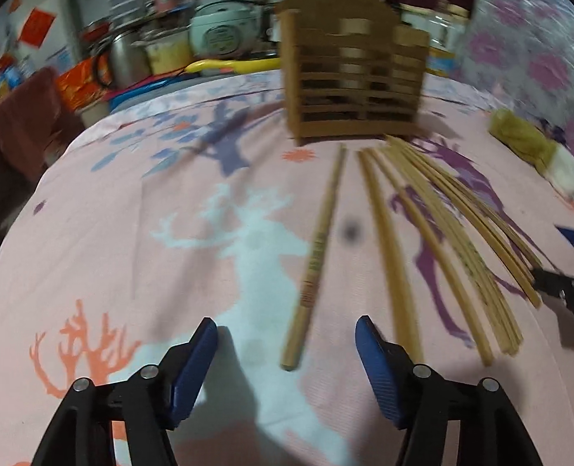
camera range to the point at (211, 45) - 608mm.
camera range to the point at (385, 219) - 167mm.
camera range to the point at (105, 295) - 128mm.
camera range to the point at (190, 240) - 156mm.
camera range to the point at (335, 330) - 116mm.
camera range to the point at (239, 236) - 158mm.
